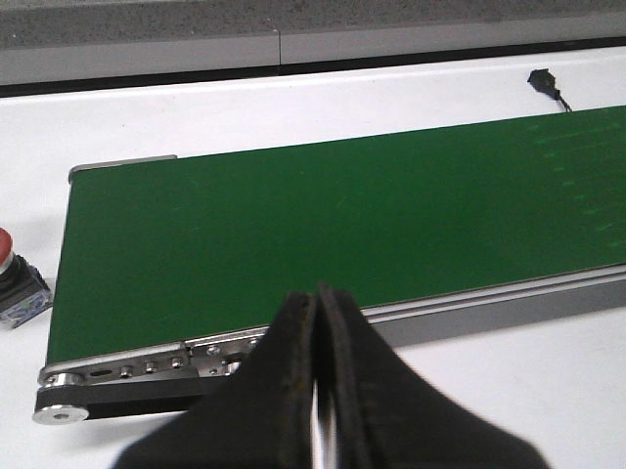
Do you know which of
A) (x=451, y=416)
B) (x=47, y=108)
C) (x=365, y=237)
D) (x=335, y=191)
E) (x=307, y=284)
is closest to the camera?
(x=451, y=416)

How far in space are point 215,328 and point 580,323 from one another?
27.5cm

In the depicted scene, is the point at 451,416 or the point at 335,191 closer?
the point at 451,416

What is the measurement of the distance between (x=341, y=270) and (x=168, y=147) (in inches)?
9.70

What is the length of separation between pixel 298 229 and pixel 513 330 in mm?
182

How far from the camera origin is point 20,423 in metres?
0.314

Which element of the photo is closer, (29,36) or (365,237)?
(365,237)

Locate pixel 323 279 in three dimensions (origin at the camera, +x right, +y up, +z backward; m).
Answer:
(0.006, -0.043, -0.308)

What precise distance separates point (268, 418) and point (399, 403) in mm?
18

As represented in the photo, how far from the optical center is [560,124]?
403 mm

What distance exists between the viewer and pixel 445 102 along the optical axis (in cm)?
52.5

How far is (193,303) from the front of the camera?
29.4 centimetres

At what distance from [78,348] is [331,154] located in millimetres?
216

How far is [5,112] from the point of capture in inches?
19.34

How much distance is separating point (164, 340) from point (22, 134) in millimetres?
316

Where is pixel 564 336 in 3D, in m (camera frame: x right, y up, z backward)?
(0.188, -0.093, -0.362)

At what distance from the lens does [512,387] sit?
338 mm

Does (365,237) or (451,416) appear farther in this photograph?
(365,237)

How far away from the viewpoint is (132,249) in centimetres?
31.7

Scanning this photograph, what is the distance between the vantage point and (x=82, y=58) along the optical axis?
0.493 metres

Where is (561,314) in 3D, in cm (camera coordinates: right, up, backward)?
(18.9, -7.7, -36.9)

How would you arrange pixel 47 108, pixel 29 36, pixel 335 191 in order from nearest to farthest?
pixel 335 191
pixel 29 36
pixel 47 108

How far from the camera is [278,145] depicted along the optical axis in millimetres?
477
